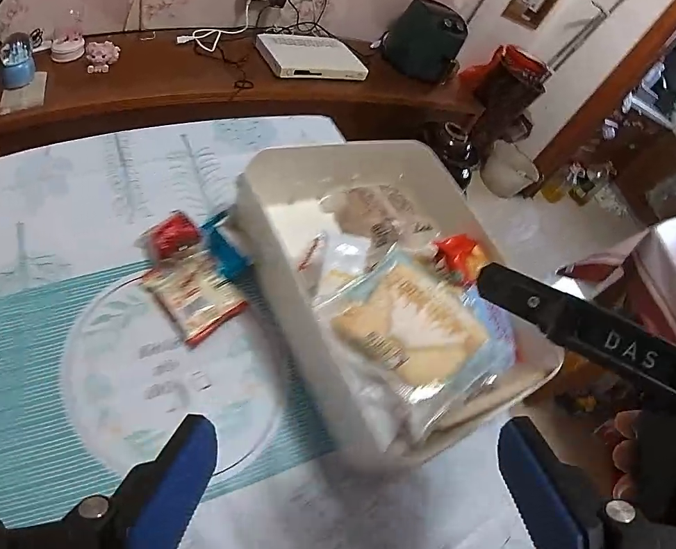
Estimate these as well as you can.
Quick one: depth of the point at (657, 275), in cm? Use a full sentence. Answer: The distance from the camera to the point at (657, 275) is 80.7 centimeters.
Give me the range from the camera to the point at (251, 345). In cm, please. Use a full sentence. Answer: From the lens, the point at (251, 345) is about 38.2 centimeters away.
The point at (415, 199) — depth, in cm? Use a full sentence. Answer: Along the camera's viewing axis, the point at (415, 199) is 53.2 centimeters out.
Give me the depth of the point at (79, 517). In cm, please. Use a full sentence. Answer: Relative to the camera, the point at (79, 517) sits at a depth of 6.8 centimeters.
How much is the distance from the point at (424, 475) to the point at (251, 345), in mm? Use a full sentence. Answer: Going straight from the point at (424, 475) to the point at (251, 345) covers 204 millimeters.
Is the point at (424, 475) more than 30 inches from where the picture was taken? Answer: no
